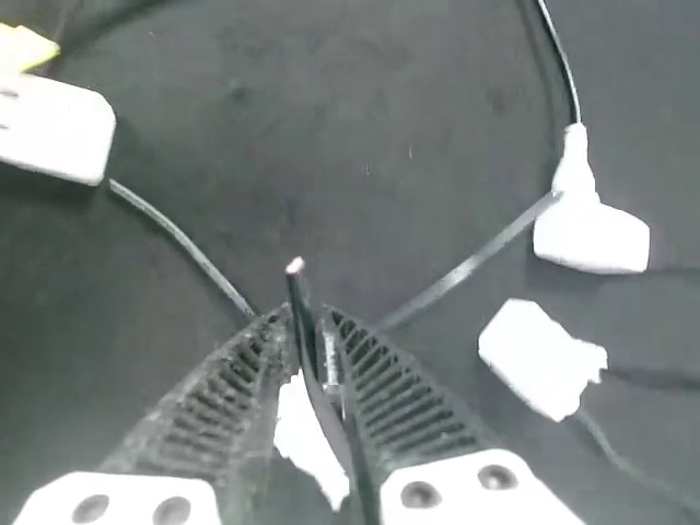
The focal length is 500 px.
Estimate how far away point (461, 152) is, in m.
0.244
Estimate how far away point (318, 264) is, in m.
0.226
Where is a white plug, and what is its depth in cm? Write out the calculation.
Position in the image: (545, 365)
Edges: (487, 324), (583, 388)
Span in the image = sqrt((583 - 487)^2 + (388 - 324)^2) = 115 px
True span ≈ 5.4 cm
Distance from the camera = focal length * true span / span in the image = 500 * 5.4 / 115 = 23.5 cm
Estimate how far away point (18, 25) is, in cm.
19.5
